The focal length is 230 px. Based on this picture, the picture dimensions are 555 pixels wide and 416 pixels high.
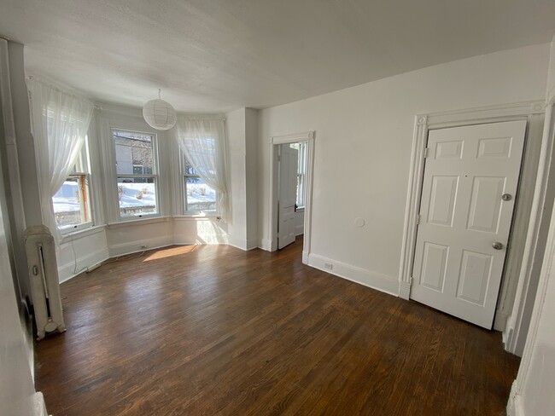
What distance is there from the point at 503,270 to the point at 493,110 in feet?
4.97

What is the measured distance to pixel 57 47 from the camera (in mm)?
2166

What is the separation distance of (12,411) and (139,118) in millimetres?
4477

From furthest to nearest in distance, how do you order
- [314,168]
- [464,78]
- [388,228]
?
1. [314,168]
2. [388,228]
3. [464,78]

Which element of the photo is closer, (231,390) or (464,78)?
(231,390)

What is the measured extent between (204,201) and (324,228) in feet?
9.03

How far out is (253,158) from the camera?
14.2 feet

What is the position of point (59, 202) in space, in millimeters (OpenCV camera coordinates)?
(-3120, -79, 3266)

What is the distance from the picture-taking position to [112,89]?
10.5 ft

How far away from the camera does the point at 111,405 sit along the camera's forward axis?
4.96 feet

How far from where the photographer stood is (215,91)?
10.7 ft

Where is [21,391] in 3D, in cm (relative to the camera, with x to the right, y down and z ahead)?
(-100, 72, 90)

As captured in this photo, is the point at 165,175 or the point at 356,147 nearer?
the point at 356,147

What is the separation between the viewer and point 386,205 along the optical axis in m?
2.87

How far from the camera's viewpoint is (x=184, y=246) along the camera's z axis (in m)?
4.73

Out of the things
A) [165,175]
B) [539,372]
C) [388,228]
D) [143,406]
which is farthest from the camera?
[165,175]

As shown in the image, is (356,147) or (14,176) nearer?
(14,176)

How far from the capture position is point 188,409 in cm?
150

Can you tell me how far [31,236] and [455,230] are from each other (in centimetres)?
406

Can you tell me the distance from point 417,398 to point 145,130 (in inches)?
204

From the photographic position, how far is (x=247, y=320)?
240 cm

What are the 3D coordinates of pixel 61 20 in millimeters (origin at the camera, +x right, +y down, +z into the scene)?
(-1682, -1463, 1774)

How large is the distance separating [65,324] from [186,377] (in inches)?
60.7
